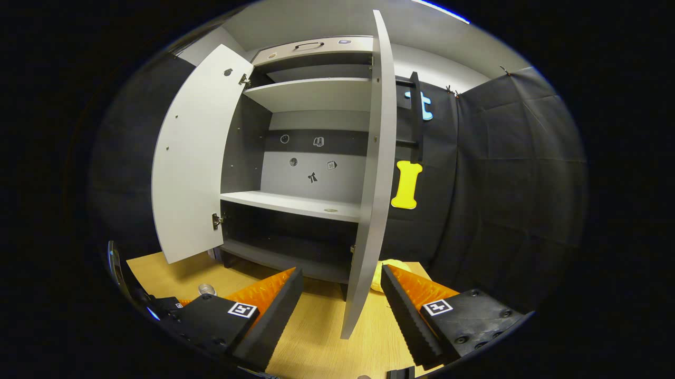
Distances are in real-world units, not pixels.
The straight-line distance between the spot at pixel (362, 73) and the spot at pixel (275, 140) is 51.4 centimetres.
The straight-line distance between the spot at pixel (423, 299) and the spot at pixel (340, 303) is 58.8 centimetres.
The straight-line distance between the spot at pixel (317, 233) and the spot at pixel (267, 121) is 67.3 centimetres.
Of the spot at pixel (317, 233) and the spot at pixel (340, 303), the camera is farther from the spot at pixel (317, 233).
The camera is separated from the spot at pixel (423, 299) by 7.5 centimetres.
Of the spot at pixel (413, 172) and the spot at pixel (275, 140), the more distant from the viewpoint is the spot at pixel (413, 172).
Relative to the spot at pixel (362, 73), the spot at pixel (267, 121) is further back by 13.1 centimetres.
